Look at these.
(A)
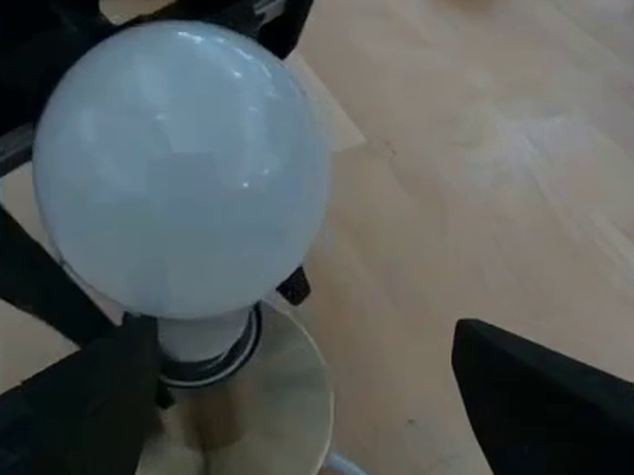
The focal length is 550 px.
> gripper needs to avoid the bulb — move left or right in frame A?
right
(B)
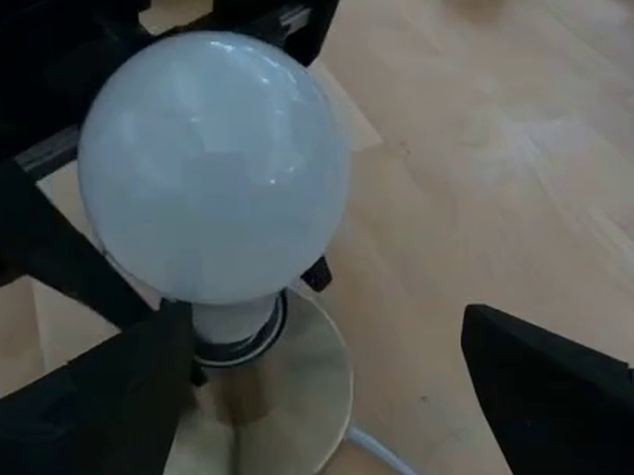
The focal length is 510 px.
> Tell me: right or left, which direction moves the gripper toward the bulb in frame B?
left
